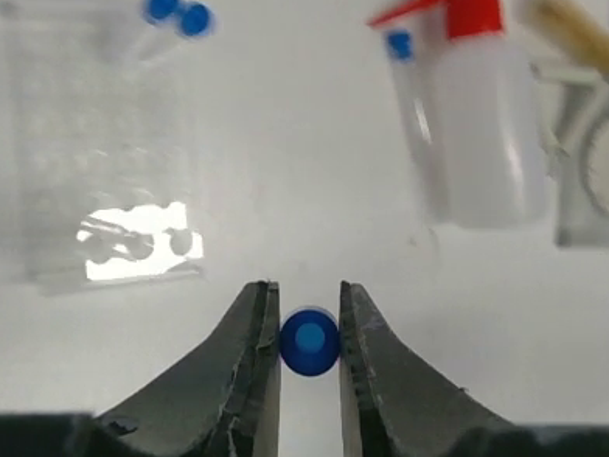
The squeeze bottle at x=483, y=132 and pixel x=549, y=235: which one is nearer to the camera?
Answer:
squeeze bottle at x=483, y=132
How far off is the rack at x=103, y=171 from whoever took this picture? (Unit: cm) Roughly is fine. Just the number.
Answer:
34
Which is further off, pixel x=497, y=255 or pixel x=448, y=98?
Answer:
pixel x=497, y=255
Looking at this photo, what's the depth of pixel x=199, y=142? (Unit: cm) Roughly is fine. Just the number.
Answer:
36
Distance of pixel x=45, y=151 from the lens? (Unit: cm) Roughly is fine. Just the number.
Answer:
33
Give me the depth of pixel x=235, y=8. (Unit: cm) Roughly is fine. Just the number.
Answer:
36
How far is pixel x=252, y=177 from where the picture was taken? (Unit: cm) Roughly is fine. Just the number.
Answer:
37
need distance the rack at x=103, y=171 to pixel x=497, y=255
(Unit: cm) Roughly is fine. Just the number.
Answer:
26
